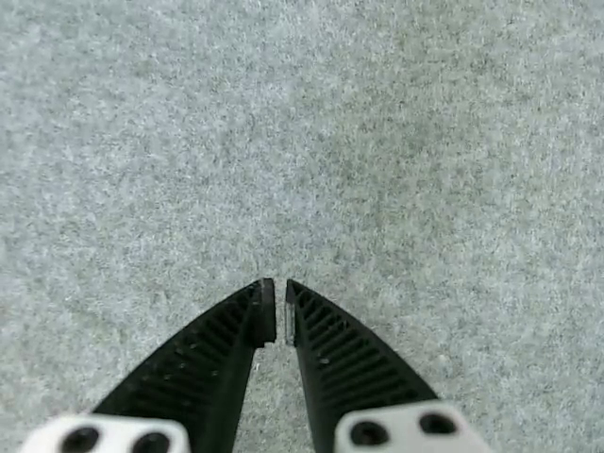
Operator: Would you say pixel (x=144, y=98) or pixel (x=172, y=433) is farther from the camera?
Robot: Pixel (x=144, y=98)
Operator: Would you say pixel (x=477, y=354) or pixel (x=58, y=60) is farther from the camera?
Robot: Pixel (x=477, y=354)
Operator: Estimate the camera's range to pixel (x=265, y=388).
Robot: 9.0 inches
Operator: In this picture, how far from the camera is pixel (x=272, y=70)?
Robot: 8.8 inches
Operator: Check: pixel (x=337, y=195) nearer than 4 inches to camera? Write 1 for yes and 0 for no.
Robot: 0
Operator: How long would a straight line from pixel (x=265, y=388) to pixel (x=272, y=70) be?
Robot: 6.6 inches
